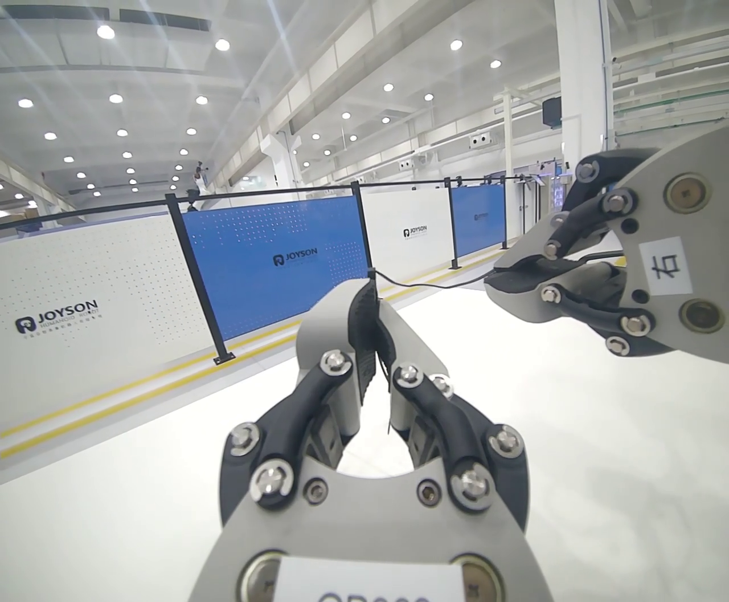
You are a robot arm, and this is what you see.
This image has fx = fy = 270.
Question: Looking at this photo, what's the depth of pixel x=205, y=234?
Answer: 171.9 cm

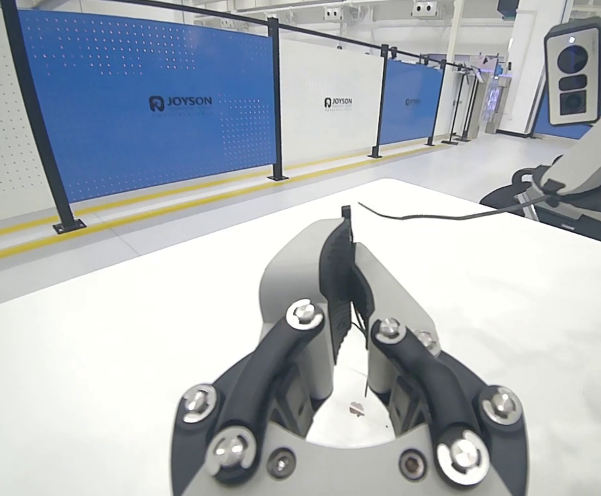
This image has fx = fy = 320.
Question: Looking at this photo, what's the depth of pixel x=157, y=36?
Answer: 176.1 cm

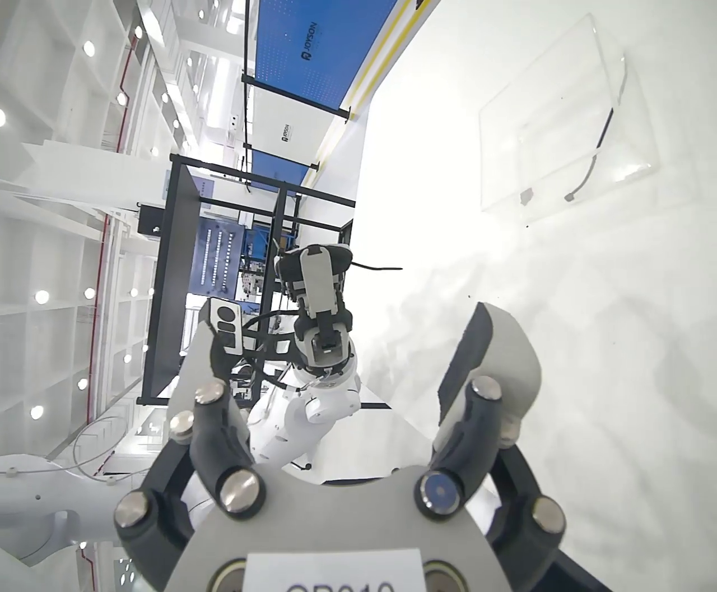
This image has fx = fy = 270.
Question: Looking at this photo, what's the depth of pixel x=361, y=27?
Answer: 185.1 cm

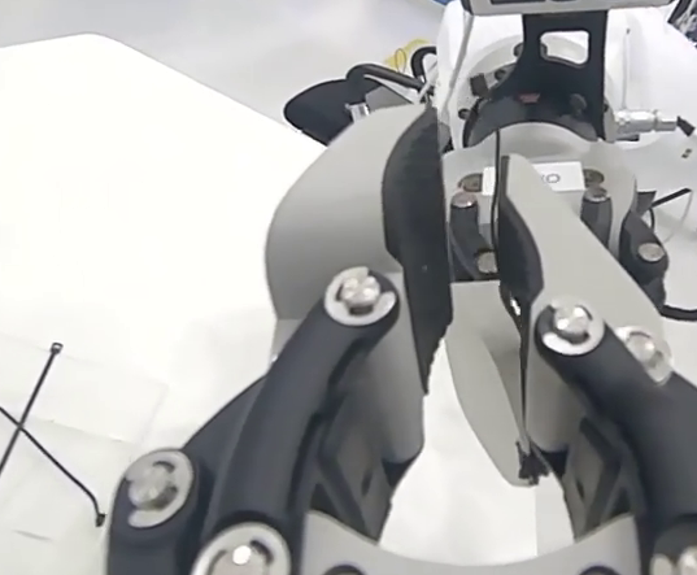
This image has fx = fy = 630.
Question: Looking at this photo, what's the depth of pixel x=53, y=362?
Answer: 38.2 cm

